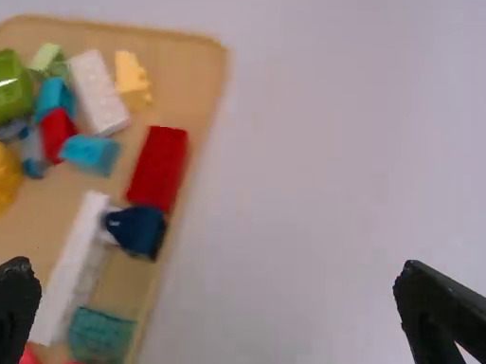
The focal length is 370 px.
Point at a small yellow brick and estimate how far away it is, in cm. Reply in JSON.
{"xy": [133, 79], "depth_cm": 31.3}
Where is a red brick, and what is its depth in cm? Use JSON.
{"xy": [158, 167], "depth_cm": 27.8}
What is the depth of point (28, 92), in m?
0.325
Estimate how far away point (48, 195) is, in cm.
30.6
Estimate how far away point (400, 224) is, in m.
0.262
